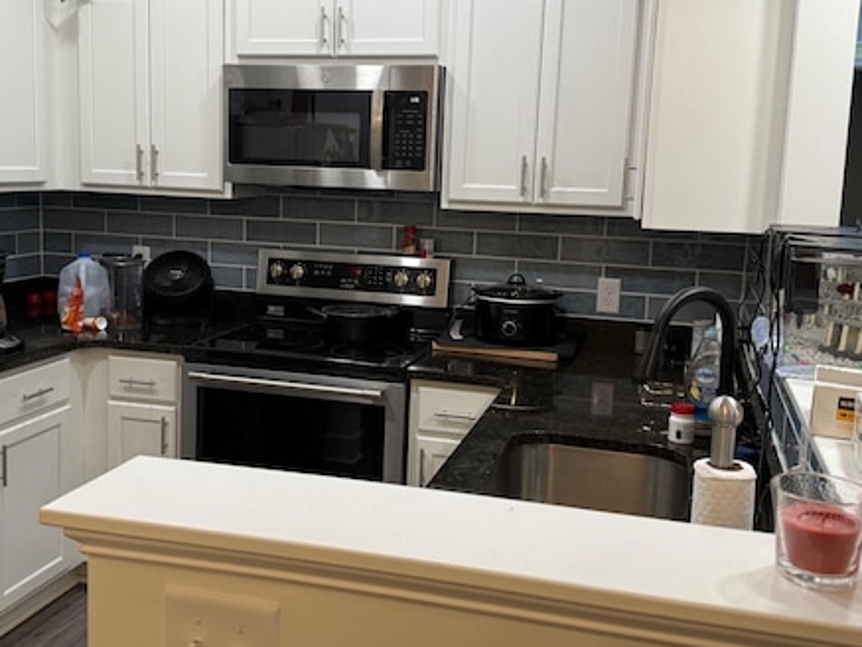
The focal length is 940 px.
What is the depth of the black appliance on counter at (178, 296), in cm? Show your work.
Endpoints: (177, 249), (177, 330)
True size ≈ 30.3 cm
Size in pixels = 330 - 249 = 81 px
Depth = focal length × true size / size in pixels = 940 × 30.3 / 81 = 351.6 cm
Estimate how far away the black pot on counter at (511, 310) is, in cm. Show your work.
Endpoints: (473, 310), (560, 310)
True size ≈ 28.3 cm
Size in pixels = 560 - 473 = 87 px
Depth = focal length × true size / size in pixels = 940 × 28.3 / 87 = 305.8 cm
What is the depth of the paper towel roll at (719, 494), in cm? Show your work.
Endpoints: (734, 460), (734, 529)
True size ≈ 8.2 cm
Size in pixels = 529 - 460 = 69 px
Depth = focal length × true size / size in pixels = 940 × 8.2 / 69 = 111.7 cm
